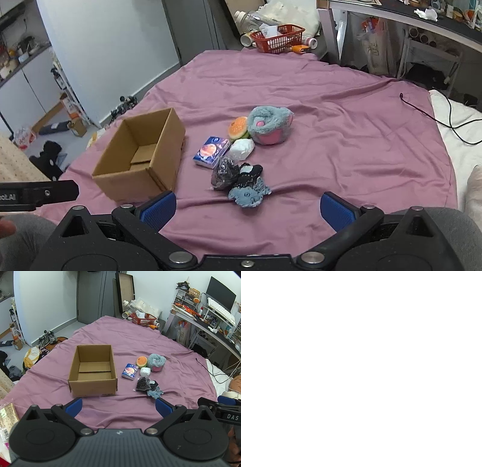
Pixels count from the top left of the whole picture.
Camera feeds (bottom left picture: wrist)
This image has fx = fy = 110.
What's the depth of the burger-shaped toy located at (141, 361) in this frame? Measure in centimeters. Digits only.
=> 50.5
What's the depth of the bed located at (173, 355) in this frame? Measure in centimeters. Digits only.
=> 61.3
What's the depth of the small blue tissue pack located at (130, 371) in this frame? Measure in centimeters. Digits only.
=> 46.6
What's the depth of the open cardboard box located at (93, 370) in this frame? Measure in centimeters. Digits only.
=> 47.1
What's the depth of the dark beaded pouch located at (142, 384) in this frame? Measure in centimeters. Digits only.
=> 40.9
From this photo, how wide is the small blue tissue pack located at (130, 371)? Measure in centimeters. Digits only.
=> 4.9
